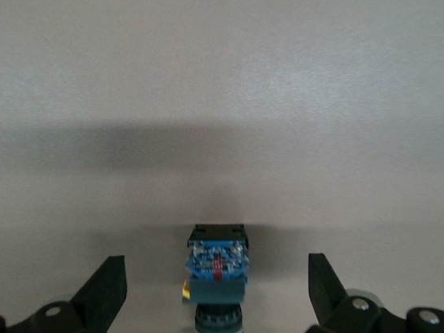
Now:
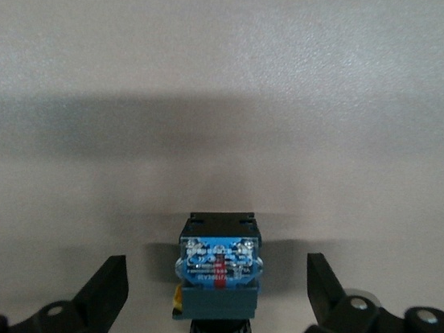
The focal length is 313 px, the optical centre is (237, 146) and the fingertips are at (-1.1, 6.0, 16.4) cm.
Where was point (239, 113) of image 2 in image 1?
[236, 141]
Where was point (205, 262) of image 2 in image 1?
[207, 260]
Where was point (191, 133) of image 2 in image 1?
[194, 158]
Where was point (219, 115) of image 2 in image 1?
[219, 143]
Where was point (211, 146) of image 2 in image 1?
[211, 169]
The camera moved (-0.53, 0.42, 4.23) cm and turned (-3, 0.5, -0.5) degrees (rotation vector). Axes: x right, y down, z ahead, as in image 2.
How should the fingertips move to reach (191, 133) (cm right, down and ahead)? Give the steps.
In image 1: (194, 158)
Lens distortion: small
Corrected for the turn = (194, 158) rotated by (3, -0.5, 0.5) degrees = (191, 141)
Shift in y = 141 - 133 = 8 px, too small to triangulate
Depth ~ 14.7 cm
Right of the camera = (x - centre x) * depth / focal length = (191 - 237) * 14.7 / 313 = -2.2 cm
Down from the camera = (y - centre y) * depth / focal length = (133 - 146) * 14.7 / 313 = -0.6 cm
Offset = (right, down, depth) - fingertips = (-2.2, -0.6, 14.7) - (-1.1, 6.0, 16.4) = (-1.1, -6.6, -1.7) cm
Between the fingers? no
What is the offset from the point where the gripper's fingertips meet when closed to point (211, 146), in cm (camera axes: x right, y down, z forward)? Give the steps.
In image 1: (211, 169)
Lens distortion: small
Corrected for the turn = (211, 169) rotated by (3, -0.5, 0.5) degrees = (208, 152)
Shift in y = 152 - 146 = 6 px, too small to triangulate
Depth ~ 14.8 cm
Right of the camera = (x - centre x) * depth / focal length = (211 - 237) * 14.8 / 313 = -1.2 cm
Down from the camera = (y - centre y) * depth / focal length = (146 - 146) * 14.8 / 313 = 0.0 cm
Offset = (right, down, depth) - fingertips = (-1.2, 0.0, 14.8) - (-1.1, 6.0, 16.4) = (-0.1, -6.0, -1.6) cm
Between the fingers? no
